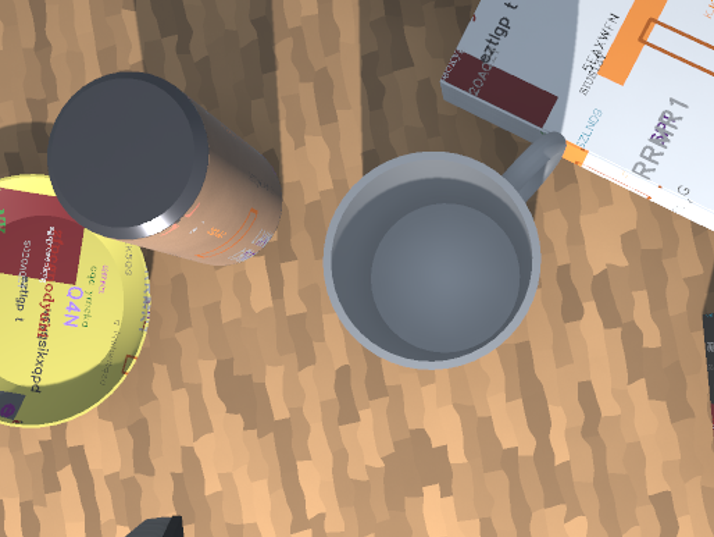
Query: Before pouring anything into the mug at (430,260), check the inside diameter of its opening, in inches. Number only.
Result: 3.2
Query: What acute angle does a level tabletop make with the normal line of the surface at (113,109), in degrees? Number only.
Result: 90
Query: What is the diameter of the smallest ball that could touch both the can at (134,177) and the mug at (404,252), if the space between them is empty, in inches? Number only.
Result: 1.9
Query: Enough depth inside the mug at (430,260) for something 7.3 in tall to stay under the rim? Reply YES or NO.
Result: NO
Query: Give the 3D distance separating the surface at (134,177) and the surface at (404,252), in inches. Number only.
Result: 5.9
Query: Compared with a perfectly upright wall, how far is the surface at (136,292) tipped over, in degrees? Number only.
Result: 58
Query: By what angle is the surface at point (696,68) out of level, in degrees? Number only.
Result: 0
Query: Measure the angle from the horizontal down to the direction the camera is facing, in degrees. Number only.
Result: 79
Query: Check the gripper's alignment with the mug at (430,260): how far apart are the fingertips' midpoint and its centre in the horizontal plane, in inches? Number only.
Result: 2.7
